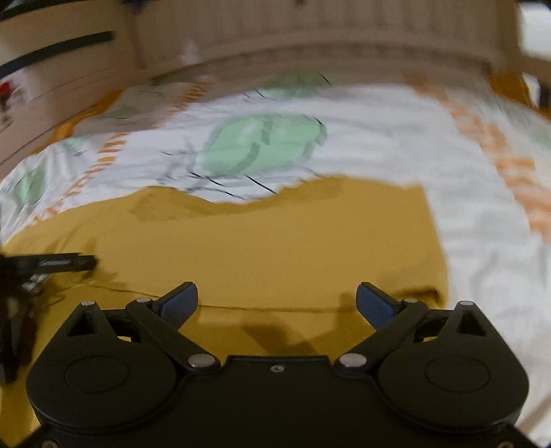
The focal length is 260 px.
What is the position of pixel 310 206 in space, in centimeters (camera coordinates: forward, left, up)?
(24.9, -3.1, 1.9)

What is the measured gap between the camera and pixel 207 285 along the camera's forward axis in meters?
0.19

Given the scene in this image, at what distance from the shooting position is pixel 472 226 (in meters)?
0.20

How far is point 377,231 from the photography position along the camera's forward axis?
0.670 ft

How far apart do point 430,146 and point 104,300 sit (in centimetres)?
45.3

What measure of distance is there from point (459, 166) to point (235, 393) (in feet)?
1.18

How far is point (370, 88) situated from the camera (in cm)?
66.0

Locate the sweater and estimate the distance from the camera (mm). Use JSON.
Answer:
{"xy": [261, 241], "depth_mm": 225}

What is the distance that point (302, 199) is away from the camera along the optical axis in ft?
0.87

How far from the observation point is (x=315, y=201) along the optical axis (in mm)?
254

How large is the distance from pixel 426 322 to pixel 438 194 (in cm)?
21.9

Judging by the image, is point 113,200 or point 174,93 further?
point 174,93

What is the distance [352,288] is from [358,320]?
0.03 metres

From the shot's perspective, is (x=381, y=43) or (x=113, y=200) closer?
(x=113, y=200)

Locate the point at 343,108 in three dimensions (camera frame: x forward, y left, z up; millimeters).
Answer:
(490, -136, 248)

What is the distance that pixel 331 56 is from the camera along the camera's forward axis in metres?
0.92

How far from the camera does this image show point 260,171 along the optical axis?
350 millimetres
